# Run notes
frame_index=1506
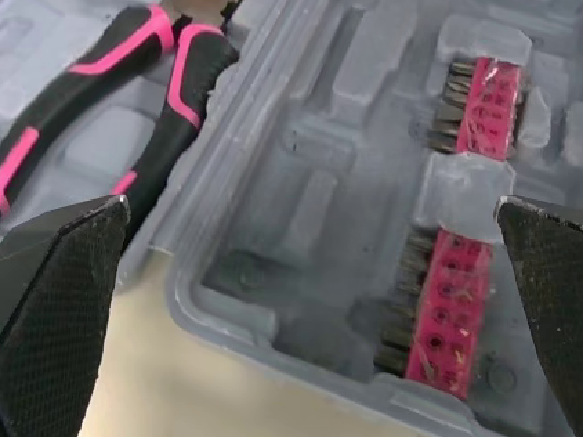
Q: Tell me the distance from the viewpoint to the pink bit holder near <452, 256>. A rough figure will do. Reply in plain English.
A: Looks like 6 inches.
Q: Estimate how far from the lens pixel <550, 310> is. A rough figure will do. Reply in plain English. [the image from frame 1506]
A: I'd estimate 3 inches.
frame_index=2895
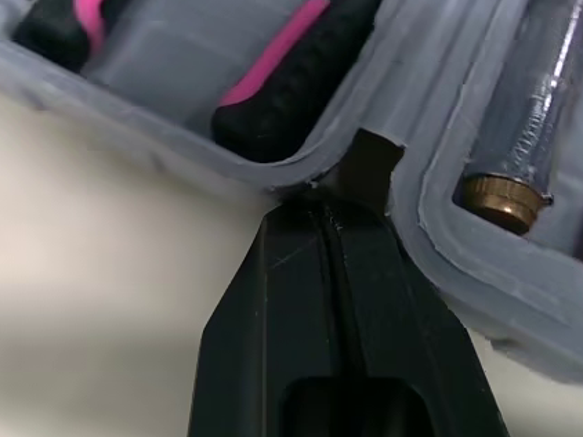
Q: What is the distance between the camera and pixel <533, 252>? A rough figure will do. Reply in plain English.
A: About 3 inches from the camera.
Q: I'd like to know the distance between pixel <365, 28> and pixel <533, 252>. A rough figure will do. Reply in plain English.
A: Straight line: 2 inches.
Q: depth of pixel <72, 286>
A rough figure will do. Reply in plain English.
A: I'd estimate 3 inches.
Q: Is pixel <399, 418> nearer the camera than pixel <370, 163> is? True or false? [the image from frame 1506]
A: true
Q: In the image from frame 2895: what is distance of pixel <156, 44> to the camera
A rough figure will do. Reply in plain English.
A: Maybe 4 inches.
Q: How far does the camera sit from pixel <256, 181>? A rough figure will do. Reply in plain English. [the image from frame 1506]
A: Looks like 7 inches.
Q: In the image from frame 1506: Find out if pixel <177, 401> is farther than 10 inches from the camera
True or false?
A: false
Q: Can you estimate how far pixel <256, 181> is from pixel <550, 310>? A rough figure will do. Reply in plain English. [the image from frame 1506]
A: I get 4 inches.
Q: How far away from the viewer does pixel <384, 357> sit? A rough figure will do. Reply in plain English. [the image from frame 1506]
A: I'd estimate 6 inches.
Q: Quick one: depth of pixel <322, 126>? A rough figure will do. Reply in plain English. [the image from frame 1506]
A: Depth: 7 inches.
